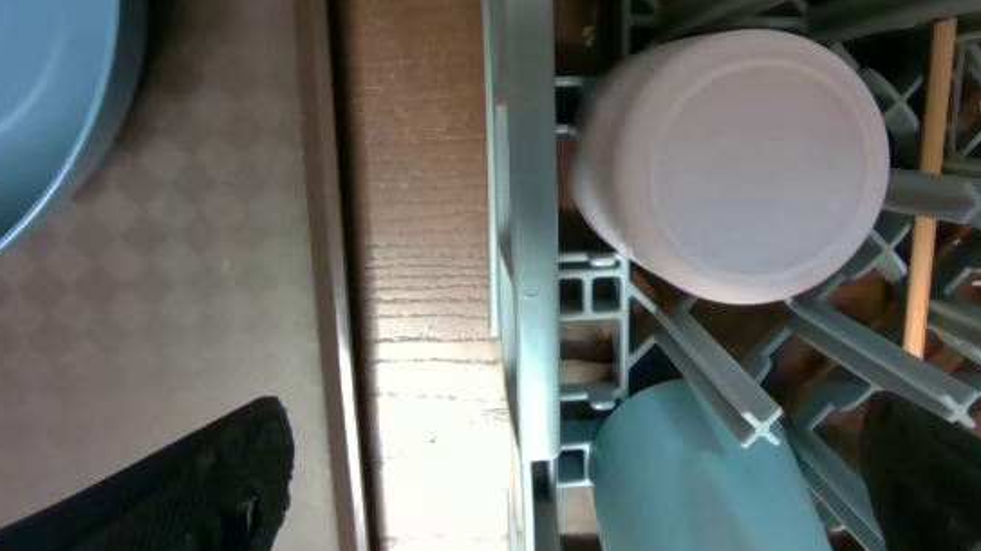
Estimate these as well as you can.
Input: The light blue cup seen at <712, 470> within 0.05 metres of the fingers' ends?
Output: no
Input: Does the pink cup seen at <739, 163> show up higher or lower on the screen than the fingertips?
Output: higher
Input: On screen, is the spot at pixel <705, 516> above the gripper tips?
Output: no
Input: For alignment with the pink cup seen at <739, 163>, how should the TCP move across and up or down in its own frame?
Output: right by 0.035 metres; up by 0.035 metres
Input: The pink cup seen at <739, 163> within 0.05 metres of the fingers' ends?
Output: no
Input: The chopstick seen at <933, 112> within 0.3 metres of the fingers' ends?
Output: yes
